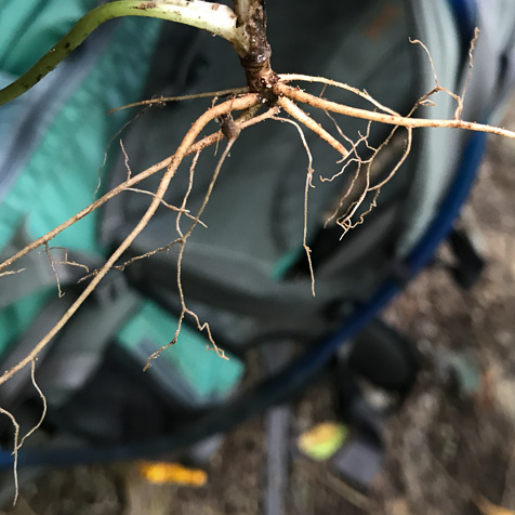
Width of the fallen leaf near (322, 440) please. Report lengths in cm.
around 3.3 cm

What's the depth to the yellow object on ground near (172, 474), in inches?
around 30.0 in

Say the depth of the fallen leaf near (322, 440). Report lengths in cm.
around 80.2 cm

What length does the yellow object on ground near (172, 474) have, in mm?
around 63 mm

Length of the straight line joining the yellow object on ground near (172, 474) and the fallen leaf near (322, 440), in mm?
around 149 mm

